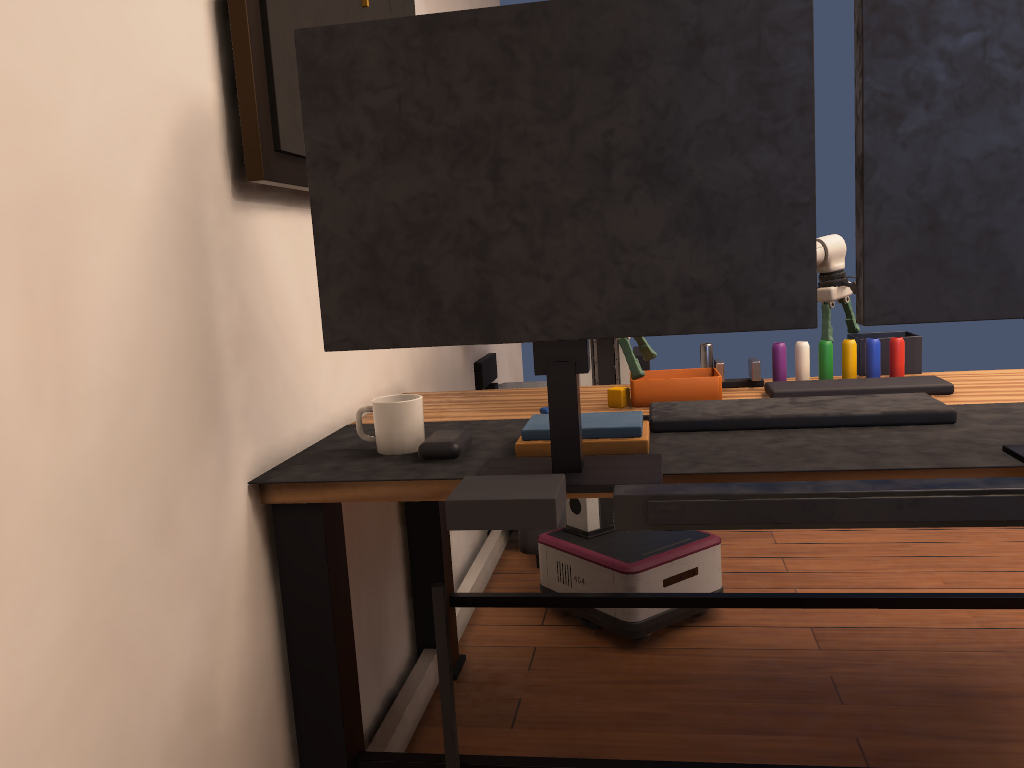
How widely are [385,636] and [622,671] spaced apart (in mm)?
630

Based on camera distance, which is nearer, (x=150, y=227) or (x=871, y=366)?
(x=150, y=227)

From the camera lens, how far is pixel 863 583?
8.896 ft

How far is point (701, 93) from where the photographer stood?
46.61 inches

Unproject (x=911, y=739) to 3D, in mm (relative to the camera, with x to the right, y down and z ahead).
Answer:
(855, 760, 1866)

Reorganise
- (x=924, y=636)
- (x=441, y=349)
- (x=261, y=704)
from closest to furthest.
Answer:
(x=261, y=704) → (x=924, y=636) → (x=441, y=349)

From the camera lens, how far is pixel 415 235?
1.276 meters

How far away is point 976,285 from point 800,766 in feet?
2.715

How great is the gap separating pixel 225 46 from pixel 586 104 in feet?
1.995

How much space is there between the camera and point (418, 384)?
2.431m

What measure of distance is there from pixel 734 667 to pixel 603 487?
1.246 metres

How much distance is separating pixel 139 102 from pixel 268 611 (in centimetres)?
81.9

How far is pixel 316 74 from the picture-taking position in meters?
1.263

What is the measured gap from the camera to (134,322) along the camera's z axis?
1.119m

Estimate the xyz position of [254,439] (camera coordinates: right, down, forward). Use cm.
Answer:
(-42.4, 9.1, 143.7)

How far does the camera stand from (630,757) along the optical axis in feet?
6.123

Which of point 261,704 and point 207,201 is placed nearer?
point 207,201

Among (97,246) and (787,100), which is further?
(787,100)

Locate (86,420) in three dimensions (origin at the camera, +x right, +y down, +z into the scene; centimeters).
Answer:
(-49.7, 4.3, 101.8)

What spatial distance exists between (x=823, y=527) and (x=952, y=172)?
51.5 centimetres

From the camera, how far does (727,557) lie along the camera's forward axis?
3.010 m

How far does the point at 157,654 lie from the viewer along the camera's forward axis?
1141 mm

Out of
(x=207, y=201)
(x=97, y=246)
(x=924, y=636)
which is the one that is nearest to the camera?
(x=97, y=246)
